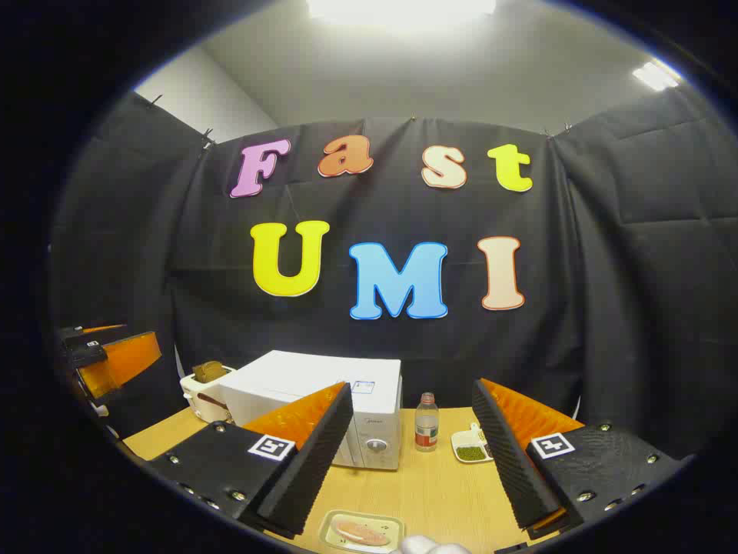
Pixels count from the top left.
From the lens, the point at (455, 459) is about 43 cm away.
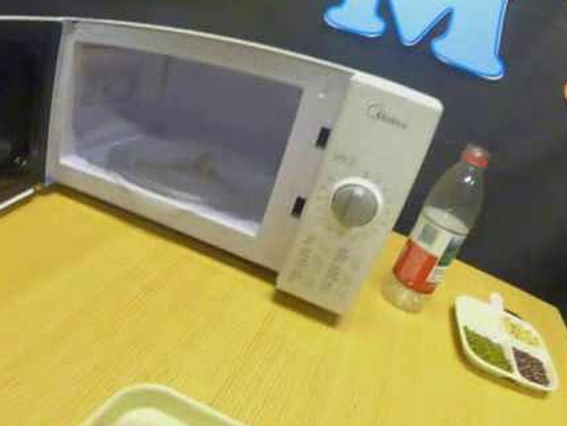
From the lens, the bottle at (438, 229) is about 47 cm away.
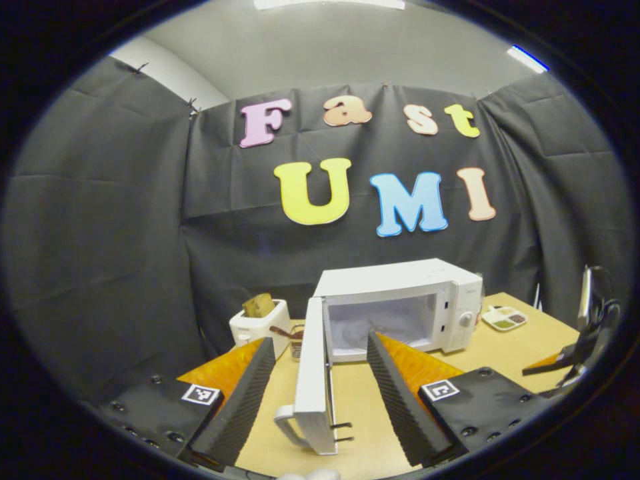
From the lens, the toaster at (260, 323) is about 54 cm away.
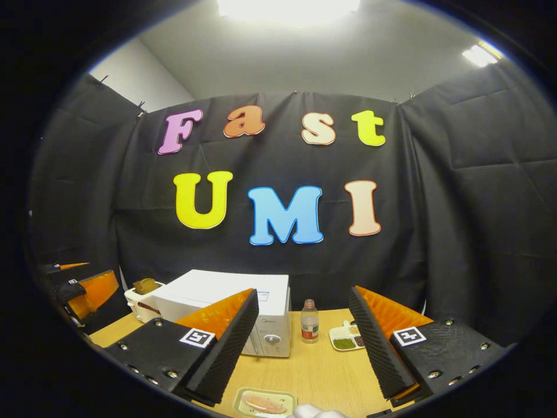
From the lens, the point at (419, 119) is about 74 cm away.
